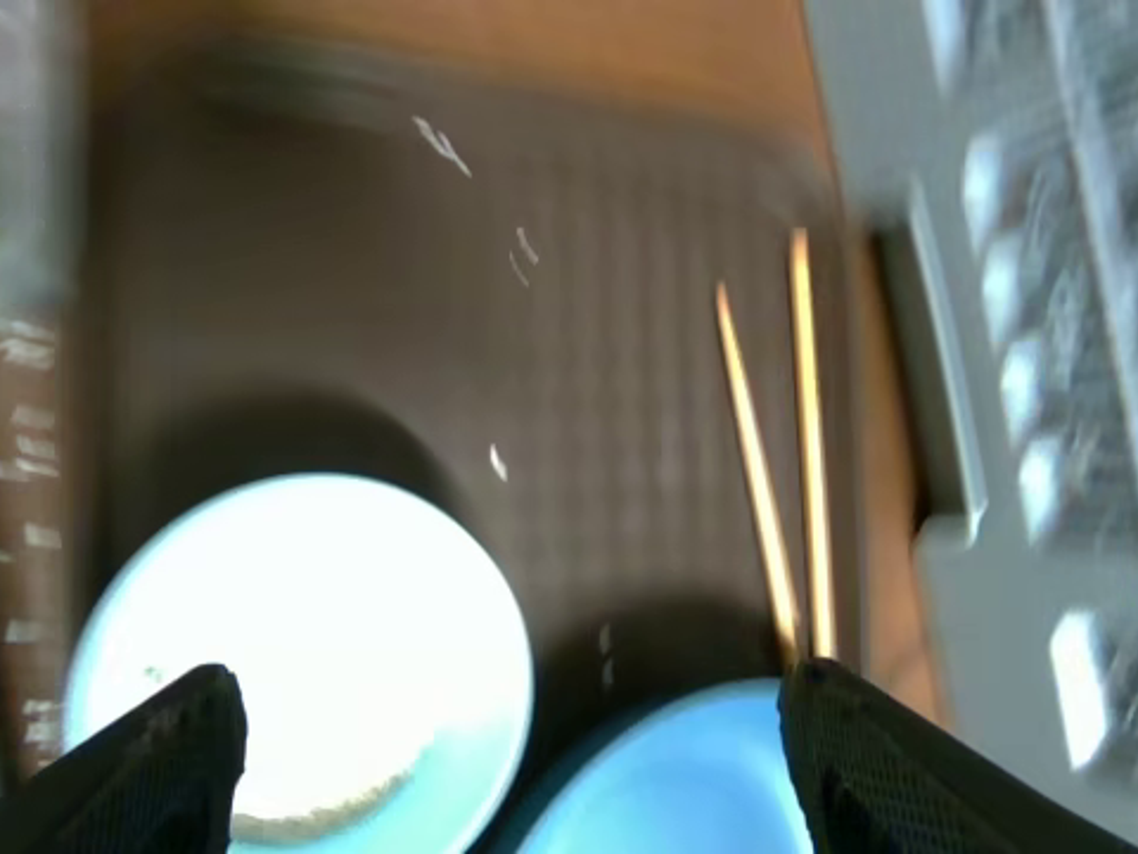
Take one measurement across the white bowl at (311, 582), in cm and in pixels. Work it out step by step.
True size ≈ 12.1 cm
Edges: (72, 664), (529, 664)
Size in the image = 529 - 72 = 457 px
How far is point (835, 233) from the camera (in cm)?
34.6
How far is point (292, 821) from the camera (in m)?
0.233
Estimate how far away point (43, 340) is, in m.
0.227
